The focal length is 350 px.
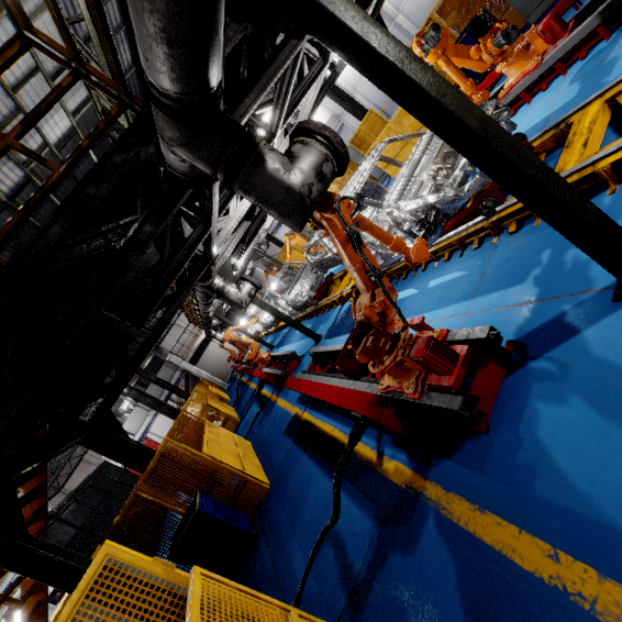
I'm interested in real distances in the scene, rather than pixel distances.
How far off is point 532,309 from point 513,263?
0.86 m

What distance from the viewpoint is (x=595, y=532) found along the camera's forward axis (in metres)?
1.92

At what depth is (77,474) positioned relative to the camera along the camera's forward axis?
3679 cm

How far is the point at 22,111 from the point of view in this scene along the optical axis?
28.2ft

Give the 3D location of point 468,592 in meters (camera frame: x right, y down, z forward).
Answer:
(1.09, 1.93, 2.38)

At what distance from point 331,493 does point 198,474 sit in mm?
3233

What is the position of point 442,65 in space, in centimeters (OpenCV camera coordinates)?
(204, -380, 534)

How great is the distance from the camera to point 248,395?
54.2ft

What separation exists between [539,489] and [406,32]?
33.0 meters

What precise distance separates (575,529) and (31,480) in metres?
7.58

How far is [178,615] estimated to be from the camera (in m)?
3.12

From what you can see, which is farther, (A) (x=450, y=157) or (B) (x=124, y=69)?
(B) (x=124, y=69)

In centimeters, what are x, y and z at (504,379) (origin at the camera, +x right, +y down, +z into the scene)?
(176, 62, 311)

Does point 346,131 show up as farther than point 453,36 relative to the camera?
Yes

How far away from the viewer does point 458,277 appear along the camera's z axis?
16.0ft

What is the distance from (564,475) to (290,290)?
35.8 ft

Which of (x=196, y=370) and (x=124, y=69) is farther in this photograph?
(x=196, y=370)

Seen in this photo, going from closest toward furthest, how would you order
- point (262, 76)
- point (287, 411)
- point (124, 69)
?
point (262, 76), point (287, 411), point (124, 69)

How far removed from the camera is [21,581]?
5556mm

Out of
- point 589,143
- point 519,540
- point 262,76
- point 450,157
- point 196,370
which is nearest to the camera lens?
point 519,540

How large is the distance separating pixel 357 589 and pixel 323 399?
2311mm

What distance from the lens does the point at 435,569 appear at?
2709mm

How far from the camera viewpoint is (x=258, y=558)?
18.8 feet
